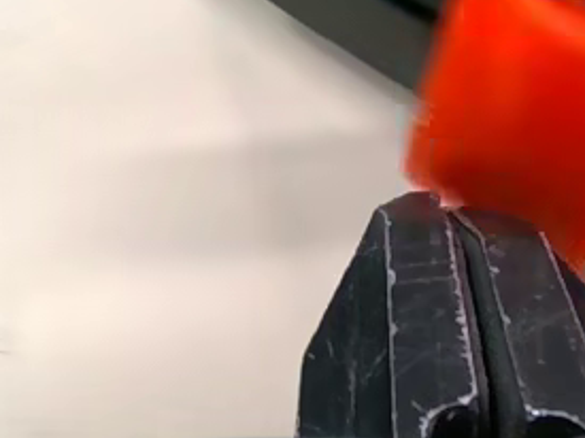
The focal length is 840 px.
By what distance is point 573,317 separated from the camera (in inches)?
2.81

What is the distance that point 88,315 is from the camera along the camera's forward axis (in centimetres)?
13.1

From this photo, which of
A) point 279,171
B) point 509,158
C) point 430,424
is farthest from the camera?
point 279,171

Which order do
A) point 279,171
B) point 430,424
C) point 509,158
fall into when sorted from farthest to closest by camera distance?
point 279,171
point 509,158
point 430,424

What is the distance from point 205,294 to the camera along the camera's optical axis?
0.430 feet

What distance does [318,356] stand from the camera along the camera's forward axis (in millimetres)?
72

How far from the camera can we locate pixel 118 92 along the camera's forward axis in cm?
14.7

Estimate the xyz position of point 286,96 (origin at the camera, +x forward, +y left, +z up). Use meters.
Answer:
(0.143, 0.001, 0.021)

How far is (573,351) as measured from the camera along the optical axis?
0.067m

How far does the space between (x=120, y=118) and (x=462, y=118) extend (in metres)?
0.071

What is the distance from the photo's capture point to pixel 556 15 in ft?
0.266

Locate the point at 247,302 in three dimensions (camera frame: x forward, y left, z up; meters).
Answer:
(0.130, 0.006, -0.012)

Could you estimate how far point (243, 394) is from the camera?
0.125 m

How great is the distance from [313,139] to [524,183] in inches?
2.05

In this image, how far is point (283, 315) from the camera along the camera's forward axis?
129 mm

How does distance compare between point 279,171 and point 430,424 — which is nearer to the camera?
point 430,424

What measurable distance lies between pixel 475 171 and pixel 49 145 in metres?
0.077

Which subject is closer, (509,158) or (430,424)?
(430,424)

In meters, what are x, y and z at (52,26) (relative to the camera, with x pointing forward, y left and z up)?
(0.154, 0.042, 0.034)

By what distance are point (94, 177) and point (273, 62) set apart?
3.5cm

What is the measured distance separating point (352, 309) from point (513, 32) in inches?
1.29
